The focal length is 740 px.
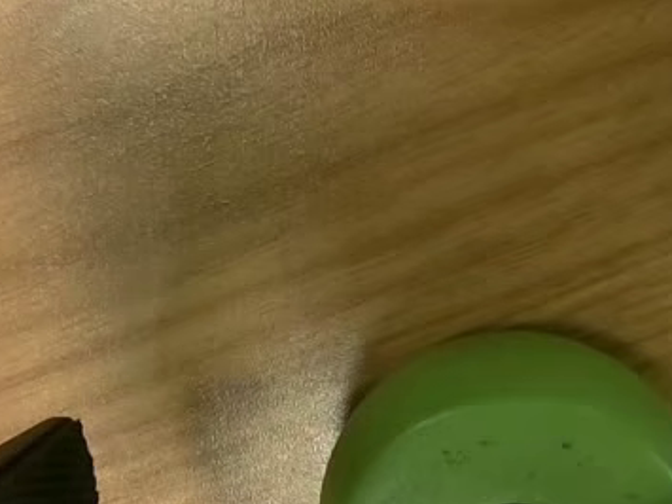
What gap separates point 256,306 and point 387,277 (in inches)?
0.77

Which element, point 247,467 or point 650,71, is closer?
point 650,71

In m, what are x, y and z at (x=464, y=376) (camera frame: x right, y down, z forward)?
(0.017, 0.016, 0.095)

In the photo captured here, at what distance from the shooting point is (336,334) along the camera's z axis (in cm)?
11.0

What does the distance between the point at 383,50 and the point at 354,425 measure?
0.167 ft

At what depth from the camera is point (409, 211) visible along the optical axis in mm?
103

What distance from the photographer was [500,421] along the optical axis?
9.0cm

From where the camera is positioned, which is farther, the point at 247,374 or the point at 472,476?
the point at 247,374

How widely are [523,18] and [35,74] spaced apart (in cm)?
6.6

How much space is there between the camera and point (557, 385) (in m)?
0.09

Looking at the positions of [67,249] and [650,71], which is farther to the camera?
[67,249]

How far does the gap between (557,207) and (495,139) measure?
0.01m

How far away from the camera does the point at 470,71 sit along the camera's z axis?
0.10 m

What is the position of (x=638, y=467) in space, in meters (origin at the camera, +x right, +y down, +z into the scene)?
(0.037, 0.026, 0.088)

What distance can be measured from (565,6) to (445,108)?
0.02 metres

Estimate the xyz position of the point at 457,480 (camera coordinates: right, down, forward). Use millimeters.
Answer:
(15, 28, 93)

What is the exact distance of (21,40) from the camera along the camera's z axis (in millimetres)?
103

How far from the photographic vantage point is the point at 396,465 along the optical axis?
0.308 ft

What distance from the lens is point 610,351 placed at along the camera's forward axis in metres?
0.10

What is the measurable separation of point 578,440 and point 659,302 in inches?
1.02

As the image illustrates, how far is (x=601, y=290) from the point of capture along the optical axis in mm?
102
